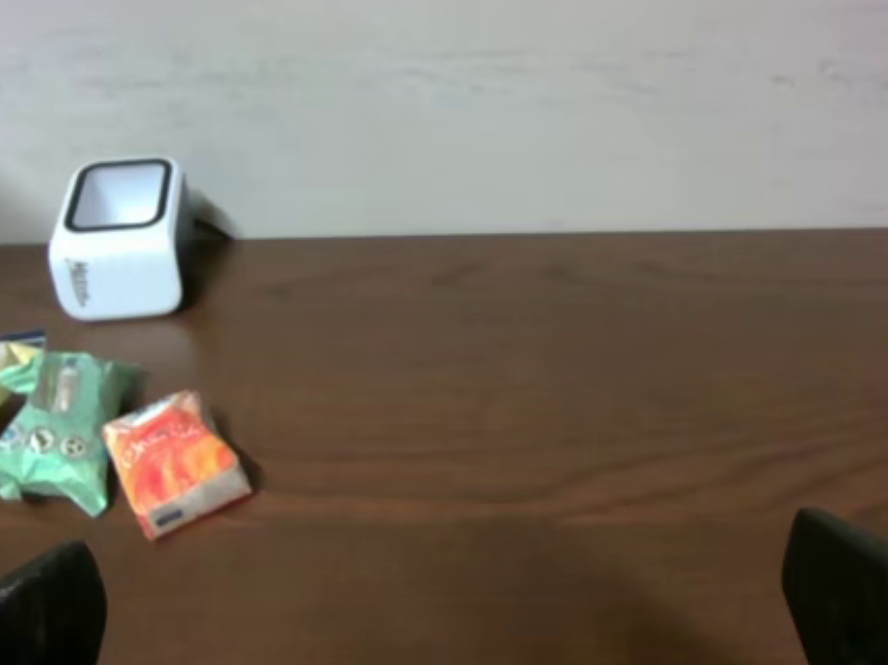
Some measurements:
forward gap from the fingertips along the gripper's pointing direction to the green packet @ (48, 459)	19.9 centimeters
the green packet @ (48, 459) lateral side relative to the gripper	left
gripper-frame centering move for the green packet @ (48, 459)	left by 18.5 centimeters; down by 11.5 centimeters
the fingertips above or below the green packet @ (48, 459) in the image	below
